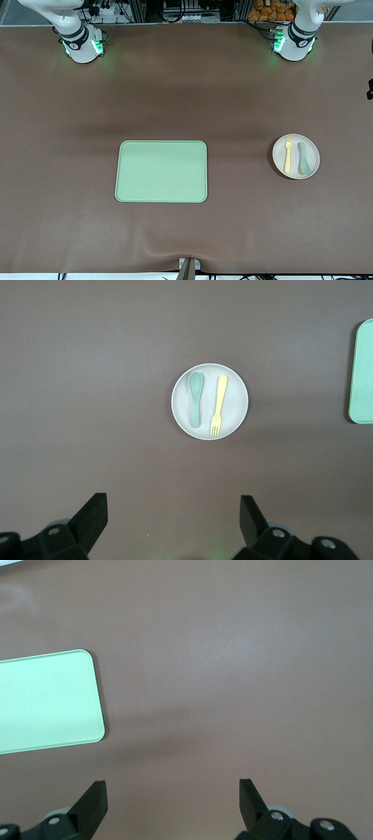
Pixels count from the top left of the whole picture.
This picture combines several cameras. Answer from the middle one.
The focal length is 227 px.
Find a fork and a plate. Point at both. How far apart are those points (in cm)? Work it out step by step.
Fork: at (218, 404), depth ≈ 60.3 cm
Plate: at (234, 405), depth ≈ 60.9 cm
Offset across the image ≈ 4.5 cm
Depth offset = 60.9 - 60.3 = 0.6 cm
Straight-line distance = √(offset across the image² + depth offset²) = √(4.5² + 0.6²) = 4.5 cm
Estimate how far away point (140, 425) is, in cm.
62.7
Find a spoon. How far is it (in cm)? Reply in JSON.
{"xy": [194, 398], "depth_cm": 59.6}
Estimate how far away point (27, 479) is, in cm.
66.2
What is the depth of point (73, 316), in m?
0.58
